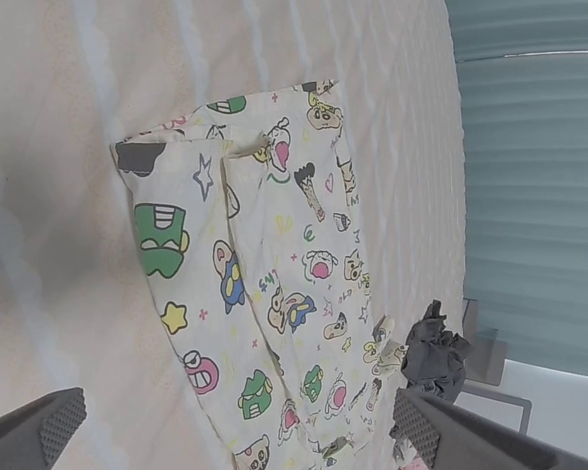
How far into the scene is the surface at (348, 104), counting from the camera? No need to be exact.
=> Roughly 41 cm.
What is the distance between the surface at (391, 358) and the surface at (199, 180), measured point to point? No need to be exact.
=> That's roughly 51 cm.
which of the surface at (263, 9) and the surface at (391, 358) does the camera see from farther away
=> Looks like the surface at (391, 358).
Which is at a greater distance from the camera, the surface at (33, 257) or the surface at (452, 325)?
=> The surface at (452, 325) is farther.
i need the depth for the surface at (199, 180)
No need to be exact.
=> Roughly 19 cm.
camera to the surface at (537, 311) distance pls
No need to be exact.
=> Estimated at 162 cm.
